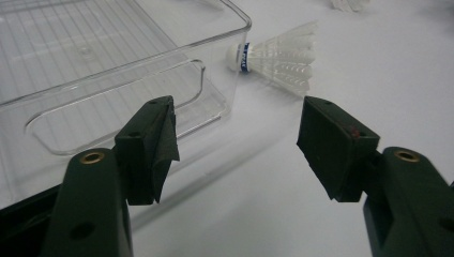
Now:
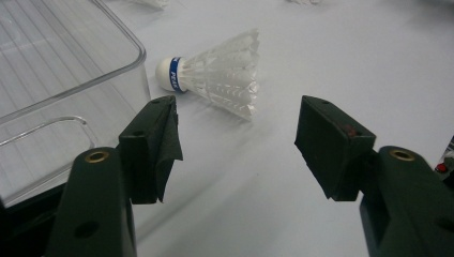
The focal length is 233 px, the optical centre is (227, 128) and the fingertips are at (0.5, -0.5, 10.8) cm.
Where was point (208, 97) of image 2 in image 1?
[271, 76]
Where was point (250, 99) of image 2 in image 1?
[311, 74]
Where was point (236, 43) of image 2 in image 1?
[299, 30]
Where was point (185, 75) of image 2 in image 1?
[253, 56]
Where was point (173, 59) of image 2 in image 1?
[244, 43]
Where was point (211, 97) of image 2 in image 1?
[274, 76]
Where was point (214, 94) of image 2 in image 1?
[277, 73]
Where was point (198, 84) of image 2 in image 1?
[265, 63]
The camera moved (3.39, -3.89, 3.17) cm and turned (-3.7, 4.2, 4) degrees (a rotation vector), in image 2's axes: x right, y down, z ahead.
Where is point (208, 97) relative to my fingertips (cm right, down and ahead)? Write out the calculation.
Match in image 1: (271, 76)
Lens distortion: small
Without the rotation = (271, 76) rotated by (3.7, -4.2, -4) degrees = (250, 58)
Disparity in x = 250 - 208 = 42 px
Pixels from centre = 250 - 227 = 23 px
Depth = (focal length · move right - pixels from centre · move ahead) / disparity = (233 · 3.39 - 23 · 3.17) / 42 = (789.87 - 72.91) / 42 = 716.96 / 42 = 17.1 cm
Right of the camera = (x - centre x) · depth / focal length = (208 - 227) · 17.1 / 233 = -1.4 cm
Down from the camera = (y - centre y) · depth / focal length = (97 - 128) · 17.1 / 233 = -2.3 cm
From the fingertips = (right, down, depth) - fingertips = (-1.4, -2.3, 17.1) - (0.5, -0.5, 10.8) = (-1.9, -1.8, 6.3) cm
Would the fingertips close on that exact spot? no
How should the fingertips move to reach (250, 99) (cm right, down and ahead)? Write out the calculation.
Match in image 1: (311, 74)
Lens distortion: small
Without the rotation = (311, 74) rotated by (3.7, -4.2, -4) degrees = (289, 54)
Disparity in y = 54 - 99 = -45 px
Pixels from centre = 54 - 128 = -74 px
Depth = (focal length · move down - pixels from centre · move ahead) / disparity = (233 · (-3.89) - (-74) · 3.17) / (-45) = (-906.37 - (-234.58)) / (-45) = -671.79 / (-45) = 14.9 cm
Right of the camera = (x - centre x) · depth / focal length = (250 - 227) · 14.9 / 233 = 1.5 cm
Down from the camera = (y - centre y) · depth / focal length = (99 - 128) · 14.9 / 233 = -1.9 cm
From the fingertips = (right, down, depth) - fingertips = (1.5, -1.9, 14.9) - (0.5, -0.5, 10.8) = (1.0, -1.4, 4.1) cm
Would the fingertips close on that exact spot? no
